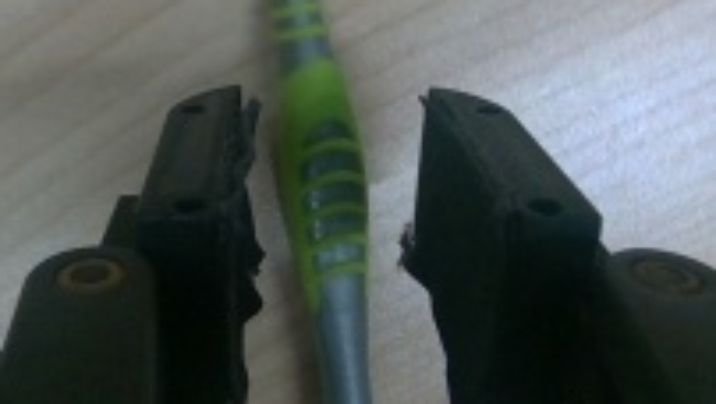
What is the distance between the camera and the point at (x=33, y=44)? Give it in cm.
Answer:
11.5 centimetres
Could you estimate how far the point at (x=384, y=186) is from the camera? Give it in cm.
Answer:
13.0 centimetres
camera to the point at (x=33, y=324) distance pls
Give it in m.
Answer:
0.065 metres
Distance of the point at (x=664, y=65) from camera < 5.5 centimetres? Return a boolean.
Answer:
false
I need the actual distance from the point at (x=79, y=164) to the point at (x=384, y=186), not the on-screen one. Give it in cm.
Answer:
5.0 centimetres
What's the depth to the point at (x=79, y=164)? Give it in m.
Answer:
0.121 metres
